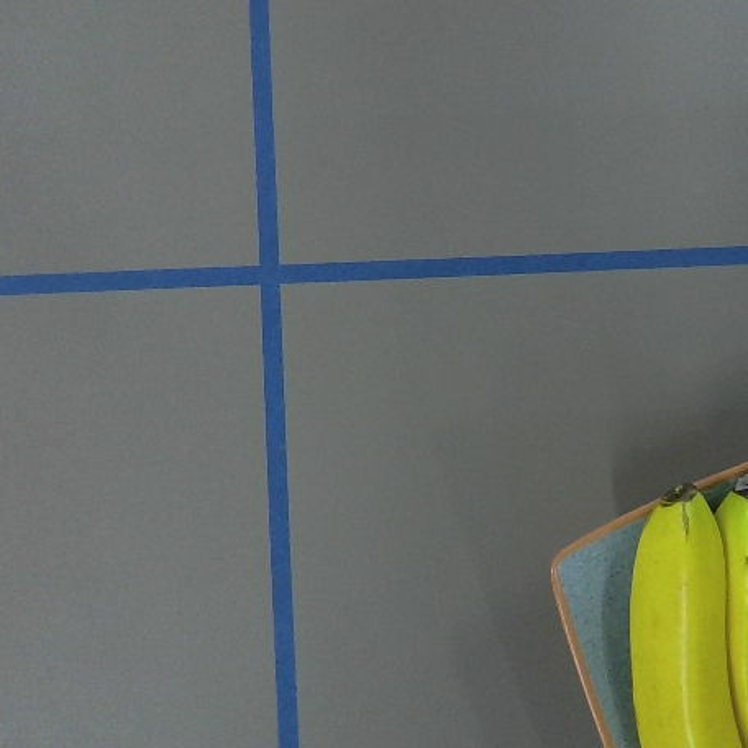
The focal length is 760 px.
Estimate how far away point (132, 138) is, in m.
0.395
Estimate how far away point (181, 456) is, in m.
0.391
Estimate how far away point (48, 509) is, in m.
0.386
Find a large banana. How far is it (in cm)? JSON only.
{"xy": [679, 681], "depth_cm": 32.3}
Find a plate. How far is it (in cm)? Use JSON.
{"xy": [592, 566], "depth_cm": 34.4}
